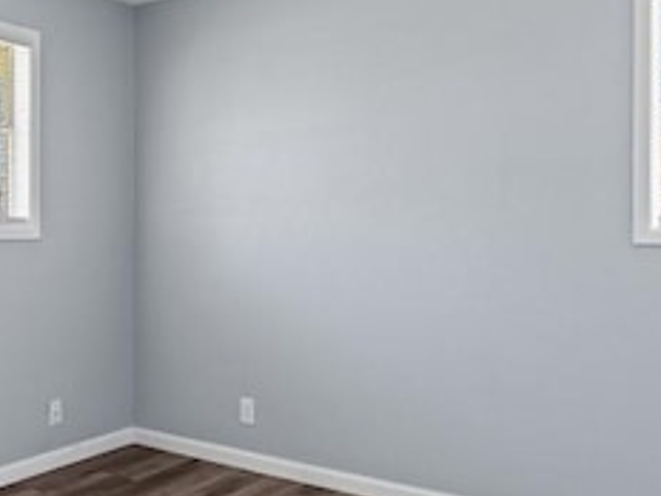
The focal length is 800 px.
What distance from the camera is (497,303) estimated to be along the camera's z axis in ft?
11.9

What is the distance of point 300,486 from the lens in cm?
406

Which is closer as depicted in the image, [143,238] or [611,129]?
[611,129]

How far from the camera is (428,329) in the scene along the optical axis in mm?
3784

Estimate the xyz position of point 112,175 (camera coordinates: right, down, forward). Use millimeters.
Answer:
(-1274, -422, 4461)

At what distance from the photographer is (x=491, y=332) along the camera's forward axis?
12.0ft

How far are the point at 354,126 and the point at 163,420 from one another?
2.02 metres

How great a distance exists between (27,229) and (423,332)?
2017 millimetres

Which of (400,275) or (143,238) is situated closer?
(400,275)

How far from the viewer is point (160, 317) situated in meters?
4.55

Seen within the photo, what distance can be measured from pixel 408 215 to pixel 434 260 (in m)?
0.24

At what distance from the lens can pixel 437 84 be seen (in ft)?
12.2

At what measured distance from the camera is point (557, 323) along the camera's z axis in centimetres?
351

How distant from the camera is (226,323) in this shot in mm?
4329

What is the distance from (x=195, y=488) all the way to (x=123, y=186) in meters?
1.75

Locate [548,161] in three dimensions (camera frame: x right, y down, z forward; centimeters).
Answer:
(88, -37, 351)

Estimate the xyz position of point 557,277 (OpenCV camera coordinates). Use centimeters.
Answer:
(91, 12, 350)

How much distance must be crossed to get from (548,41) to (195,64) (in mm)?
1901

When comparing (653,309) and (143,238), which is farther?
(143,238)

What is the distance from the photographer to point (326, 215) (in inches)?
159

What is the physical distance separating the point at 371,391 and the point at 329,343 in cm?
31
